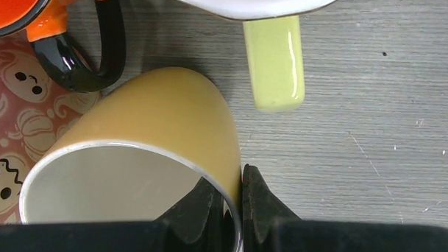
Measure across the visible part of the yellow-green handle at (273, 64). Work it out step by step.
Real span ≈ 1.4 cm
Edges: (249, 67), (302, 61)
Span in the image = sqrt((302 - 249)^2 + (67 - 61)^2) = 53 px
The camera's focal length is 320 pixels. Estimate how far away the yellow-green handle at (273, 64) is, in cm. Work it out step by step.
Depth = focal length * real span / span in the image = 320 * 1.4 / 53 = 8.5 cm
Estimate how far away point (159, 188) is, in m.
0.171
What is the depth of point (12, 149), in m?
0.125
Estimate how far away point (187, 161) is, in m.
0.103
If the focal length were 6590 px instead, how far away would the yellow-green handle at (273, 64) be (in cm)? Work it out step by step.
Depth = focal length * real span / span in the image = 6590 * 1.4 / 53 = 174.1 cm
